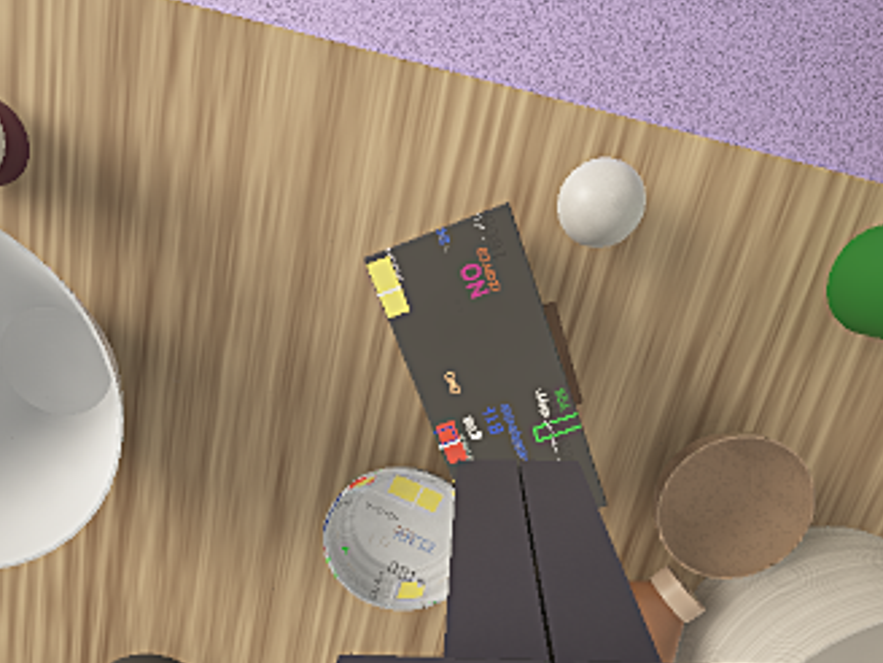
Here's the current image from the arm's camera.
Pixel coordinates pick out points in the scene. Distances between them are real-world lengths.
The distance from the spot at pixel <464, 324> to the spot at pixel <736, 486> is 22.3 centimeters.
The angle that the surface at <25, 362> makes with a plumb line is 90°.
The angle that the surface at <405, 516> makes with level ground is 0°.
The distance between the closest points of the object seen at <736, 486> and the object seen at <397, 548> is 10.0 centimeters.
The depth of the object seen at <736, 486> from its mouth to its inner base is 3.0 centimeters.
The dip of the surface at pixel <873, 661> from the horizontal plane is 0°.
